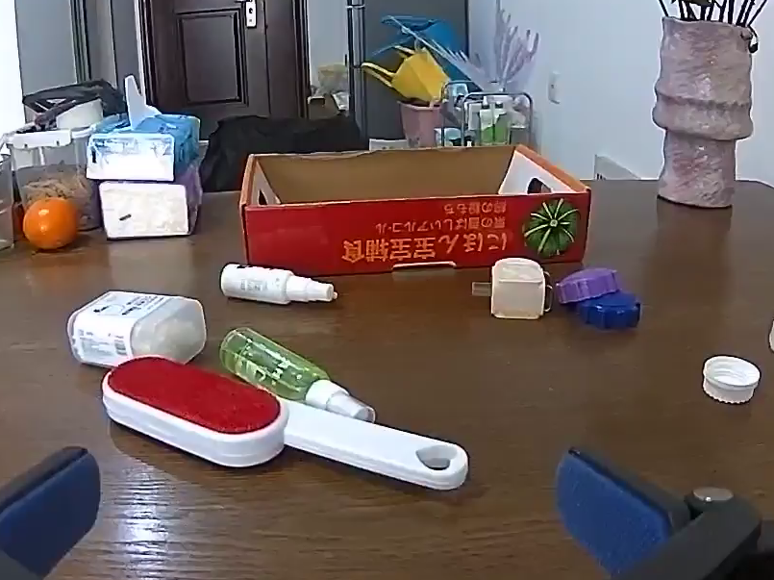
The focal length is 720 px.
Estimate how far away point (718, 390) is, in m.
0.427
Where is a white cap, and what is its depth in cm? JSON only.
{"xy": [731, 378], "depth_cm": 42.8}
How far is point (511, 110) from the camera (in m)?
2.294
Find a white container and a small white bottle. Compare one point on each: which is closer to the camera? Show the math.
White container: pixel (137, 325), depth: about 47.8 cm
Small white bottle: pixel (277, 287), depth: about 59.2 cm
Depths: 47.8 < 59.2
Closer to the camera: white container
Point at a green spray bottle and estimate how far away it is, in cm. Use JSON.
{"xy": [282, 371], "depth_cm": 44.8}
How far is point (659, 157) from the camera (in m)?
1.478
